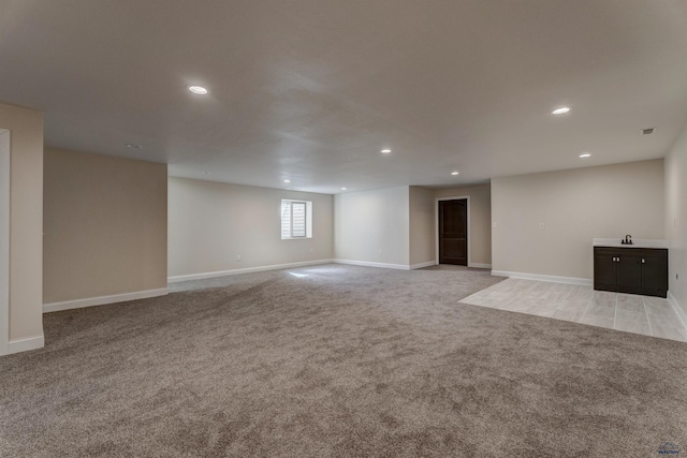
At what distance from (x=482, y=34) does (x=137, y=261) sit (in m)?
5.81

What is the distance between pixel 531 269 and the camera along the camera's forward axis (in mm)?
6727

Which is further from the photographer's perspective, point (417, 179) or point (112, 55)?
point (417, 179)

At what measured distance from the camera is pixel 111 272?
16.3 ft

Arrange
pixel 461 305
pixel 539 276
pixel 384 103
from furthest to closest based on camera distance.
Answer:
pixel 539 276 > pixel 461 305 > pixel 384 103

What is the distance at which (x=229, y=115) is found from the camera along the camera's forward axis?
10.6 feet

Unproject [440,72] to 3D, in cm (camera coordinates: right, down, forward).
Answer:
(75, -121, 235)

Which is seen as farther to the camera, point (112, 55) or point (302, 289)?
point (302, 289)

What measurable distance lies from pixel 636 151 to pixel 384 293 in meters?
4.58

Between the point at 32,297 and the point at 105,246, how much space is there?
1977mm

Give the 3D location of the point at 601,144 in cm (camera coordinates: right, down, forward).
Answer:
(369, -121, 437)

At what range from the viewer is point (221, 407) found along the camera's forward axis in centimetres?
200

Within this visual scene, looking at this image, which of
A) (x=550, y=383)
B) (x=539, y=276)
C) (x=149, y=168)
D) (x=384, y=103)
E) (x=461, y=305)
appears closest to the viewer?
(x=550, y=383)

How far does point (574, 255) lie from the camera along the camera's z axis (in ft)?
20.2

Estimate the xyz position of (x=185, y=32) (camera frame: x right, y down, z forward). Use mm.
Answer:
(-969, -1202, 1871)

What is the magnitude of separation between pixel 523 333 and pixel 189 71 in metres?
4.05

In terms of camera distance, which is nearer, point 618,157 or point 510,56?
point 510,56

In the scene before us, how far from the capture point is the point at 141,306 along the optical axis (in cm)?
471

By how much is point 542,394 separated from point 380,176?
5.45m

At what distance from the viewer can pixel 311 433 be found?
68.3 inches

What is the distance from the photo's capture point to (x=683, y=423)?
183 centimetres

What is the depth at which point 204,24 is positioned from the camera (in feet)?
5.89

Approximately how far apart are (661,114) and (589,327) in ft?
7.95
